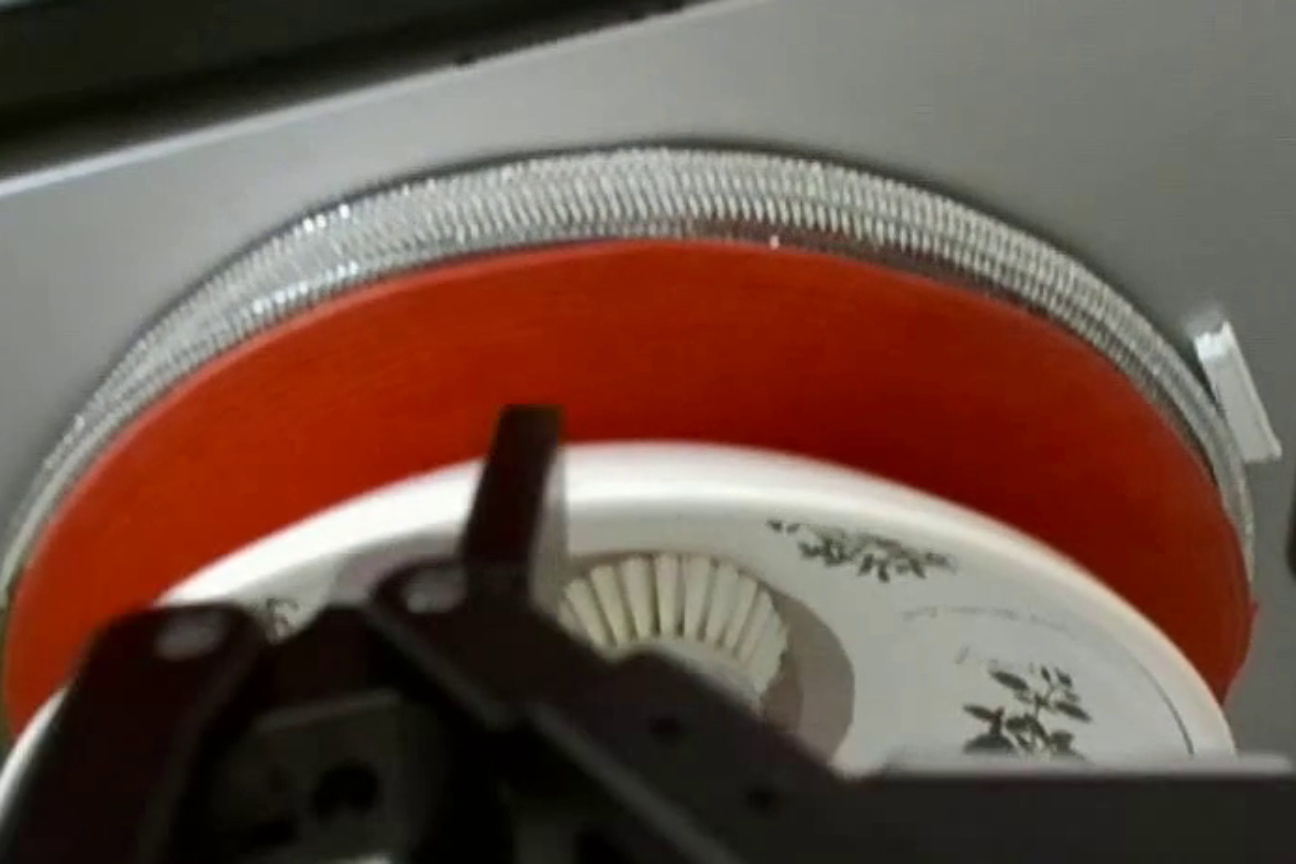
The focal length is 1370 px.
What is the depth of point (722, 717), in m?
0.092
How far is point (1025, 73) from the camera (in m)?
0.320
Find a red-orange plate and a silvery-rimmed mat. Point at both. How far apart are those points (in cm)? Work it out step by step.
Red-orange plate: at (717, 345), depth ~ 33.9 cm
Silvery-rimmed mat: at (679, 187), depth ~ 32.3 cm
Gap across the image ~ 3.9 cm
Depth gap = 33.9 - 32.3 = 1.6 cm
Distance = sqrt(gap across the image**2 + depth gap**2) = sqrt(3.9**2 + 1.6**2) = 4.2 cm
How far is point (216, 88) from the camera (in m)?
0.312
